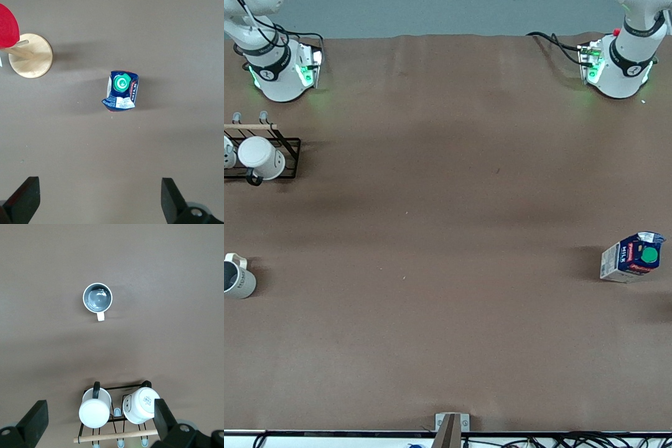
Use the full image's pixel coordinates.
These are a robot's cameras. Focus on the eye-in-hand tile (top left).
How far would the fingers have to move in a straight line to touch the milk at 122,91?
a) 7.3 inches
b) 10.4 inches
b) 10.4 inches
